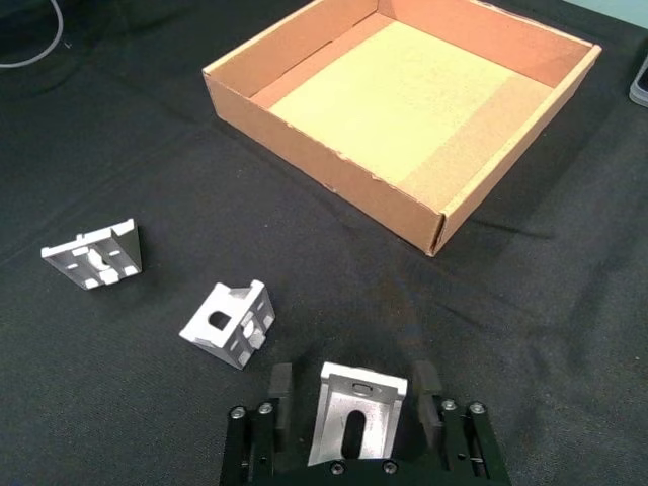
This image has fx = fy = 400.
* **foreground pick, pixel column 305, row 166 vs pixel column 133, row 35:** pixel column 305, row 166
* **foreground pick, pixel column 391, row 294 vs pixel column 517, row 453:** pixel column 517, row 453
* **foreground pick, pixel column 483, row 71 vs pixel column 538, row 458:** pixel column 538, row 458
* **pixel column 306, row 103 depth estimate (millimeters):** 314
